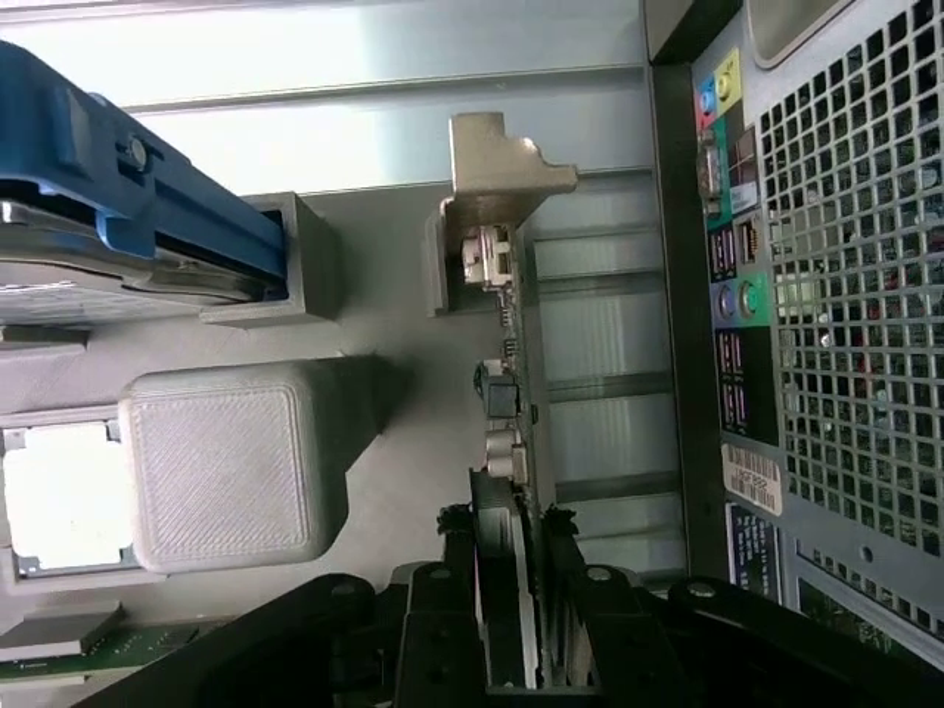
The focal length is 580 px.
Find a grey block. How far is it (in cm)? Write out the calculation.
Location: (227, 463)
Edges: (243, 366), (261, 565)
Size in the image = √((261 - 243)² + (565 - 366)²) = 200 px
Real size ≈ 2.7 cm
Distance = focal length · real size / size in the image = 580 · 2.7 / 200 = 7.8 cm
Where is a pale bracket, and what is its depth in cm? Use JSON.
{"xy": [500, 161], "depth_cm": 11.7}
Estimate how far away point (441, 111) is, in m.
0.22
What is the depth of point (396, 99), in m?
0.22
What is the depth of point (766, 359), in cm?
17.4
